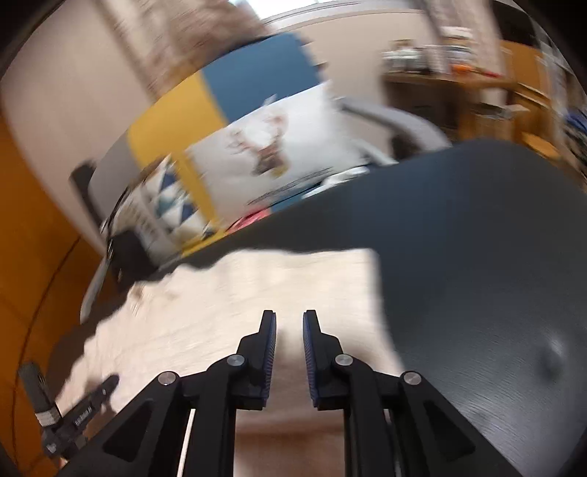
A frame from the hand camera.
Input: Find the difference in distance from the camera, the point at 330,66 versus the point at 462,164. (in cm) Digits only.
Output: 53.4
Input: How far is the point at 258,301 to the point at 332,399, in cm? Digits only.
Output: 14.3
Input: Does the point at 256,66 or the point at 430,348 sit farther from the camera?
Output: point at 256,66
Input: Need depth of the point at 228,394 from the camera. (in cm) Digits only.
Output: 6.2
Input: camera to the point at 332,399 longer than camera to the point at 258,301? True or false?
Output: False.
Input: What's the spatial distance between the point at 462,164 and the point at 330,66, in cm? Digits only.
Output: 92.2
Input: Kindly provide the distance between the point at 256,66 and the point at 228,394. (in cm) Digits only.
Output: 87.0
